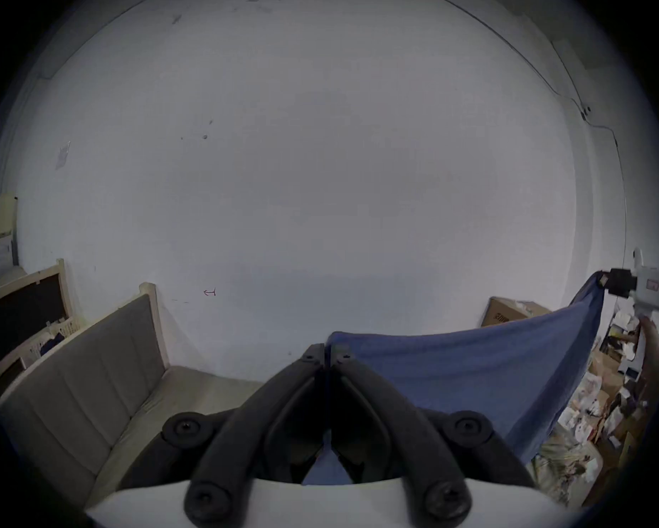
> how far is pixel 180,266 from pixel 357,142 in real life
[inches]
29.4 in
> Range to pixel 180,266, in inches?
Around 23.7 in.
> What's the as-the-crow-flies distance from pixel 267,97 to pixel 447,120, in inches?
My estimate is 27.2 in.
> depth from camera for pixel 447,120
[inches]
Roughly 23.2 in from the viewpoint.
